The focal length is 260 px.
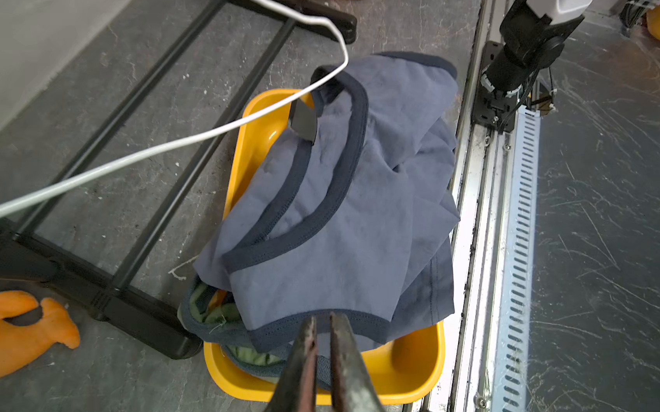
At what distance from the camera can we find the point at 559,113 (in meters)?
0.480

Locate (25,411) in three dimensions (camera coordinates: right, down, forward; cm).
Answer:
(-33.7, 21.2, 29.6)

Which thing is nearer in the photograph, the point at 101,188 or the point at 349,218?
the point at 349,218

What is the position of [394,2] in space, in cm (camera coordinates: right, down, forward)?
(14.2, -42.7, 55.7)

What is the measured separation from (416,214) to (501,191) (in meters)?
0.251

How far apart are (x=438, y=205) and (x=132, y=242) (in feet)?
1.301

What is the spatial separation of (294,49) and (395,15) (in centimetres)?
24.0

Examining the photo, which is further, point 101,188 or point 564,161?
point 564,161

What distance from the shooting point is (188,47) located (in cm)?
47.2

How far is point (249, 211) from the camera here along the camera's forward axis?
0.241m

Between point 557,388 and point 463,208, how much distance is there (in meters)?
0.225

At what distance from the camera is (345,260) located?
229 millimetres

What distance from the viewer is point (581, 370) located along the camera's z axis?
1.139ft

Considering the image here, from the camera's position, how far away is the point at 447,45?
20.66 inches

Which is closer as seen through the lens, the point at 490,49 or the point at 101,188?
the point at 101,188

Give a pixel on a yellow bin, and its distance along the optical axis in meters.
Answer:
[415,370], 0.292 meters

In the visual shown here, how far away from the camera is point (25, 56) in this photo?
0.408 meters

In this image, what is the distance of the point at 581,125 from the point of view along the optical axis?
1.556 ft
